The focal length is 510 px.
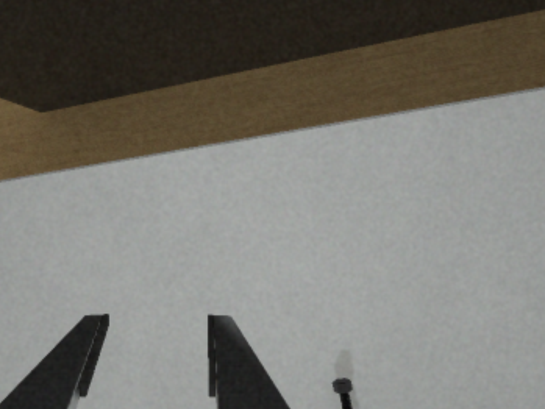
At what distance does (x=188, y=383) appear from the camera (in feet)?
1.08

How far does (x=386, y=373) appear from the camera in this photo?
31.5cm

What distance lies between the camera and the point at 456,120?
0.31 m

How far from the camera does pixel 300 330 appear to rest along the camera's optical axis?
322 mm

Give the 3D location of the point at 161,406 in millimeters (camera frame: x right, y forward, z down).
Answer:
(-73, 331, 129)

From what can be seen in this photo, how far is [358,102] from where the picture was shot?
3.497 feet

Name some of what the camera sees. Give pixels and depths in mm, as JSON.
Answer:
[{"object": "bolt", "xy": [345, 401], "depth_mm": 310}]

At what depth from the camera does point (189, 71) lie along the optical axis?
1033 mm

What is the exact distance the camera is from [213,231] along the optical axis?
0.33 meters

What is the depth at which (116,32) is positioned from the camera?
0.78 metres
